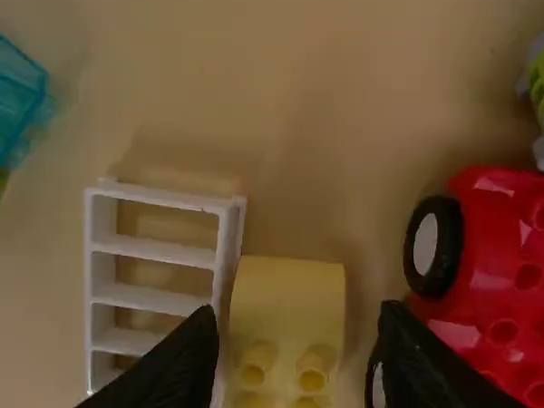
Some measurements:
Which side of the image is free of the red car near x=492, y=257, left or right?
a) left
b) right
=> a
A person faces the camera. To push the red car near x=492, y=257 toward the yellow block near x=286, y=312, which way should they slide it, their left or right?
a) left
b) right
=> b
